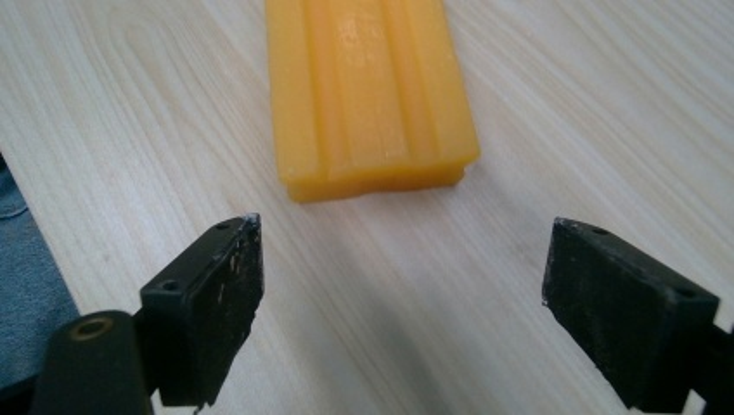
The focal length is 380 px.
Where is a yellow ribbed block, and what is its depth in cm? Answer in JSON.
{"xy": [373, 125], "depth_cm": 13.5}
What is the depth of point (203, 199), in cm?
15.6
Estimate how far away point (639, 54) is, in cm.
18.4
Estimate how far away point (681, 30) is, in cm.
18.9
